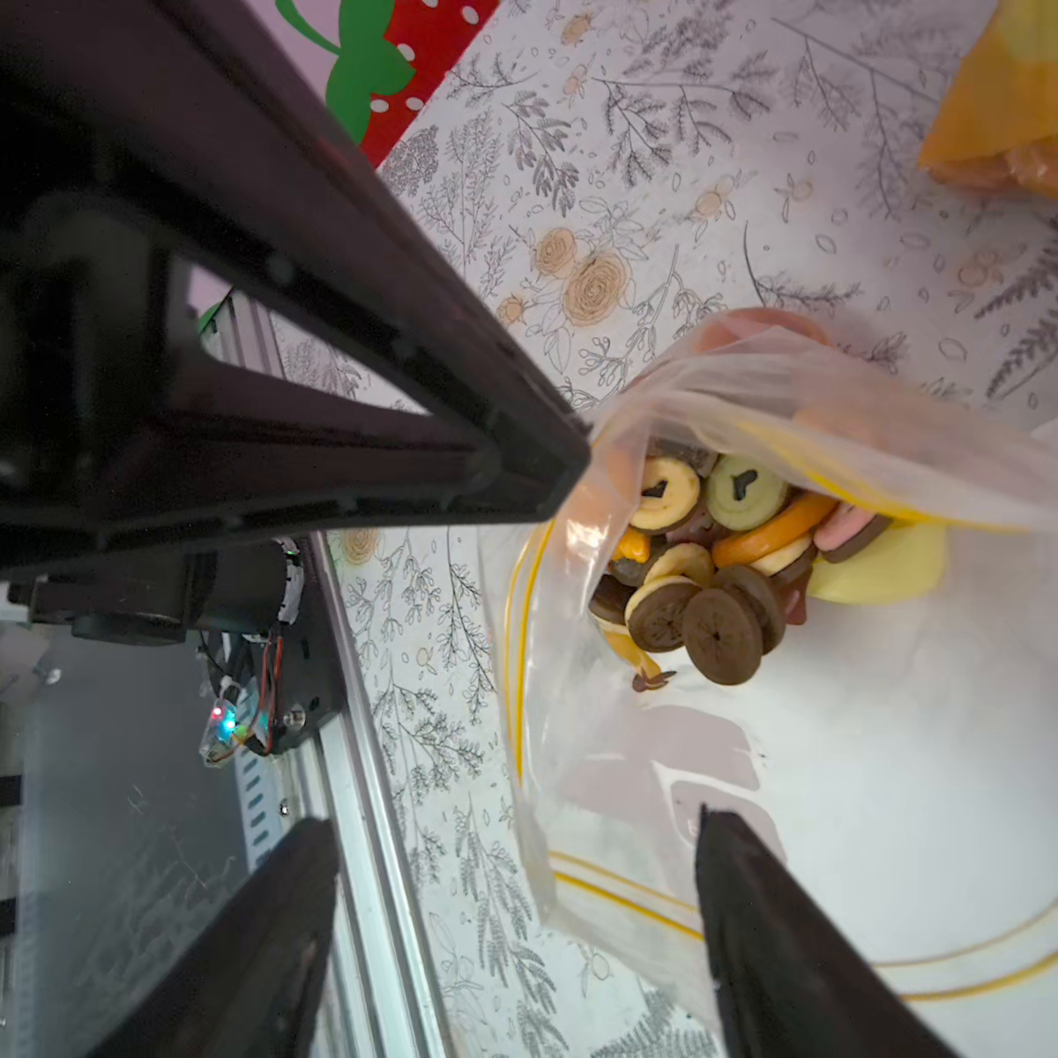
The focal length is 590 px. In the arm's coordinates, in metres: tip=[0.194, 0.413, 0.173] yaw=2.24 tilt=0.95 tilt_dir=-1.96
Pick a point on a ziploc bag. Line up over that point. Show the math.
Ziploc bag: at (955, 747)
Where the gripper would land: (757, 790)
Offset right in the picture ≈ 0.062 m
Offset up in the picture ≈ 0.015 m
Picture right, in the arm's axes = (cos(yaw), sin(yaw)) = (cos(2.24), sin(2.24)) = (-0.620, 0.784)
Picture up, in the arm's axes = (-sin(yaw), cos(yaw)) = (-0.784, -0.620)
Move = offset right * picture right + offset up * picture up = 0.062 * (-0.620, 0.784) + 0.015 * (-0.784, -0.620) = (-0.050, 0.039) m
New position = tip + move = (0.194, 0.413) + (-0.050, 0.039) = (0.144, 0.452) m
Distance to move = sqrt((-0.050)^2 + 0.039^2) = 0.063 m
Already lined up (within 0.02 m)? 0.063 >= 0.02, so no
